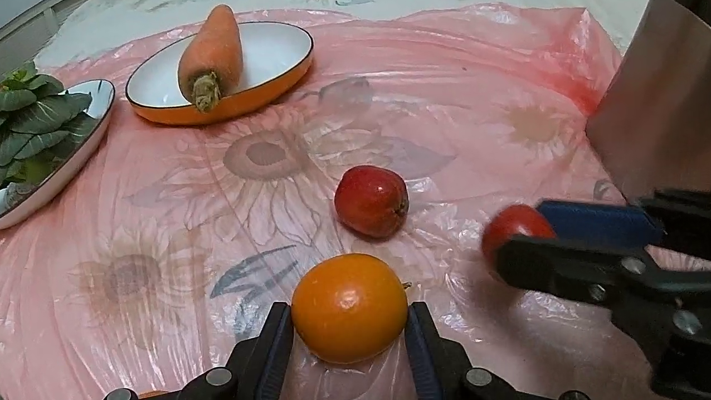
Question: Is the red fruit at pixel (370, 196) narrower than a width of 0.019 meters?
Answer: no

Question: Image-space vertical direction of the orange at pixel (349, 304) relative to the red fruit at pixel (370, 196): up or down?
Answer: down

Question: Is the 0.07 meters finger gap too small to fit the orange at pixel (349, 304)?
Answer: no

